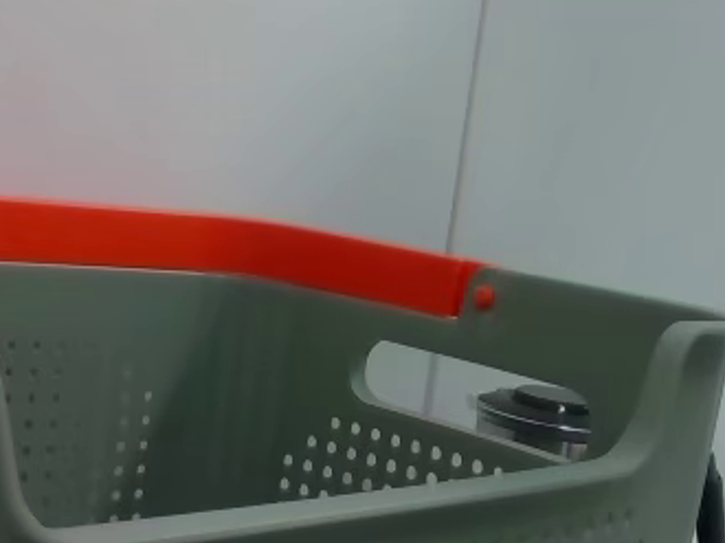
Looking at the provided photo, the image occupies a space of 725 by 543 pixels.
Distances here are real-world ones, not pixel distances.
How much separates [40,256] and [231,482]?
0.401ft

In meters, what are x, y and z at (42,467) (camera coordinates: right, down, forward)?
(-0.121, 0.074, 0.509)

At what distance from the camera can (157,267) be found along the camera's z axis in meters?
0.54

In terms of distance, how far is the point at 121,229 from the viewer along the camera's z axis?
0.53m

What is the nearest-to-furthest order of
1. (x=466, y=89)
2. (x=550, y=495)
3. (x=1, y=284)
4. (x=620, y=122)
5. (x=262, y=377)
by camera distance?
(x=550, y=495) < (x=1, y=284) < (x=262, y=377) < (x=466, y=89) < (x=620, y=122)

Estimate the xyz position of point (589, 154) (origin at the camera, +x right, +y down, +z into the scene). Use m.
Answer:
(0.134, -0.069, 0.790)

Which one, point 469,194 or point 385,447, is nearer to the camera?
point 385,447

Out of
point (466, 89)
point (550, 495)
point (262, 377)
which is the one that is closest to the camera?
point (550, 495)

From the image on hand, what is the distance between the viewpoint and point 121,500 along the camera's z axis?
53.7cm

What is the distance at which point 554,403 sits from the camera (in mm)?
640

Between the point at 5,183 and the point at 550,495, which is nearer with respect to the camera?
the point at 550,495

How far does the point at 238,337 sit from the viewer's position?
1.809ft

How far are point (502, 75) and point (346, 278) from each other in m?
0.22

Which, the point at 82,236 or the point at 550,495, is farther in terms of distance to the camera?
the point at 82,236

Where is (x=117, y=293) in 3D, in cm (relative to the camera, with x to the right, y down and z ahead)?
(-9.5, 0.9, 52.3)

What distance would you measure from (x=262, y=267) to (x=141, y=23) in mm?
109

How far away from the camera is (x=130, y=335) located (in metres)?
0.53

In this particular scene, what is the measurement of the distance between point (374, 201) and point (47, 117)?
19.1 cm

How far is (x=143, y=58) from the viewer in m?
0.54

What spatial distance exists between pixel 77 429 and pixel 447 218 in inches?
9.95

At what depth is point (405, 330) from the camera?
515 mm

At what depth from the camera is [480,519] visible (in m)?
0.30

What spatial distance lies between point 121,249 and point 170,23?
9.5 cm
